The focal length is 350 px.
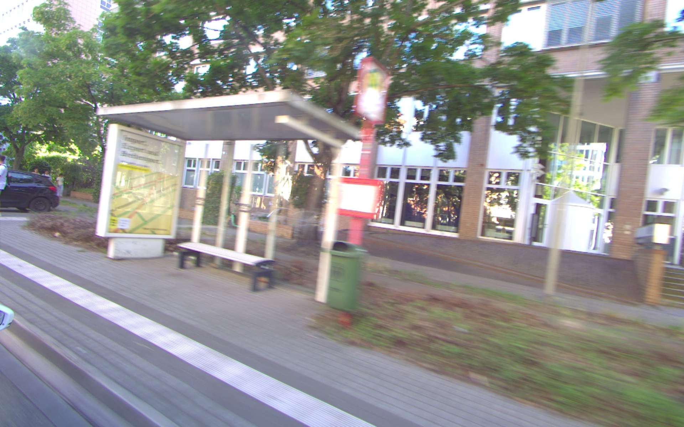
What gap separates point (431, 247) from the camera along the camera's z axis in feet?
46.0

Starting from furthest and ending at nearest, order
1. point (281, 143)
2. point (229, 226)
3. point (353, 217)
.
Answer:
point (229, 226), point (281, 143), point (353, 217)

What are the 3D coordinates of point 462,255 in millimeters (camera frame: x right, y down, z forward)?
(4479, 1184, 13274)

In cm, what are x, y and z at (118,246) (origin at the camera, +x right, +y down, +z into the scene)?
(-399, 39, 623)

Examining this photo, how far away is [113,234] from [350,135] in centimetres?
446

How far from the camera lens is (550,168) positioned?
69.8 feet

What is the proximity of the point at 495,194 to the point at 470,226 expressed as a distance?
611 cm

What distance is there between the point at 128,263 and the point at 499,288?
8.15 meters

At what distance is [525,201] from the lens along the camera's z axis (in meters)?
14.8

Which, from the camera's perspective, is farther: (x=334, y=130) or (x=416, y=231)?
(x=416, y=231)

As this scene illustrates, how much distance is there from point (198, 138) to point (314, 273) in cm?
335

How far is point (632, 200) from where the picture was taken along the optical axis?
496 inches

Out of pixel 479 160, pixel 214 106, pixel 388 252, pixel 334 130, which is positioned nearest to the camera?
pixel 214 106

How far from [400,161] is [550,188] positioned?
303 inches

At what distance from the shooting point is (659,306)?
935 cm

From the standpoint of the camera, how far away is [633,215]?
41.2 ft

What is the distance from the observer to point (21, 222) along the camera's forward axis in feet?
31.0

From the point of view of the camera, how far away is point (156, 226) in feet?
22.2

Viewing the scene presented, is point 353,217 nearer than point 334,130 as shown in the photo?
Yes

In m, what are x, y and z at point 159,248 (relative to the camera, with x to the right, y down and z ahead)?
(-3.60, 0.47, 6.87)

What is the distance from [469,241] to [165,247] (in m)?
10.9

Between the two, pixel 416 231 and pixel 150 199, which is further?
pixel 416 231

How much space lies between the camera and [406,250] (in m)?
12.9
